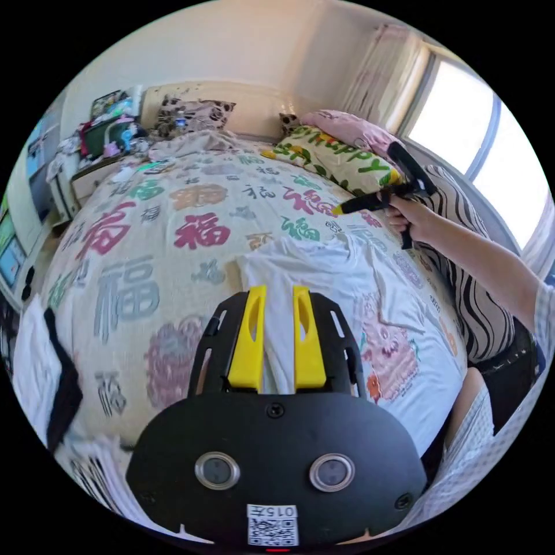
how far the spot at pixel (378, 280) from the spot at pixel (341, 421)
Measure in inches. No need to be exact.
Between the spot at pixel (378, 280) and the spot at pixel (341, 421), the distance is 16 inches.
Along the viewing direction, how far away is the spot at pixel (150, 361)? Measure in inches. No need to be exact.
The camera is separated from the spot at pixel (150, 361) by 6 inches.
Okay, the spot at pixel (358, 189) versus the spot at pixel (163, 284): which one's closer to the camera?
Of the spot at pixel (358, 189) and the spot at pixel (163, 284), the lower depth value goes to the spot at pixel (163, 284).
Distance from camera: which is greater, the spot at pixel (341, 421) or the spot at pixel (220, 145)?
Between the spot at pixel (341, 421) and the spot at pixel (220, 145), the more distant from the lens is the spot at pixel (220, 145).
